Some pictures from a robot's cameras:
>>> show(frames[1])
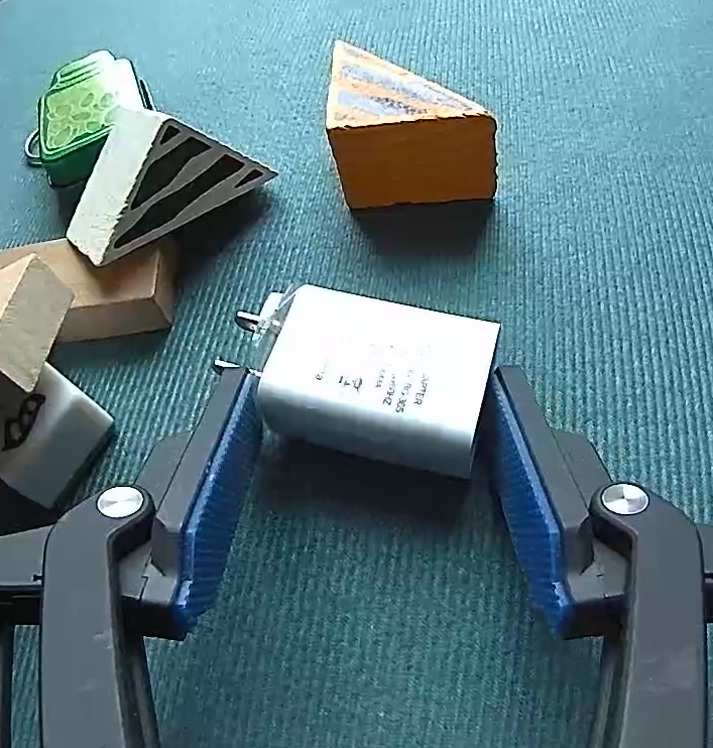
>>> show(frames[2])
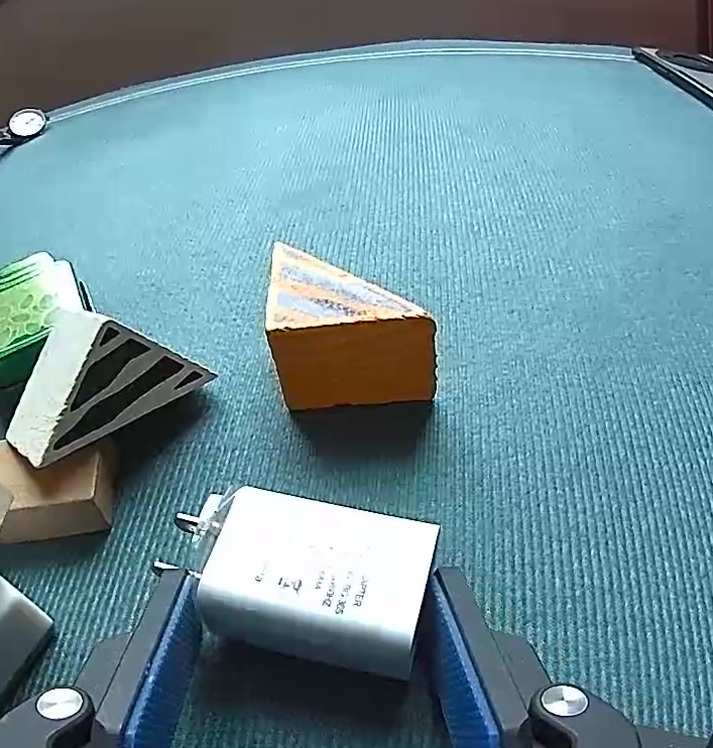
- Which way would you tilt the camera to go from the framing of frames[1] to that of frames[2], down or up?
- up
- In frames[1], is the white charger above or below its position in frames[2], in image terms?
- above
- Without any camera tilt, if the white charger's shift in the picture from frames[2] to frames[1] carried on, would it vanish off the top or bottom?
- top
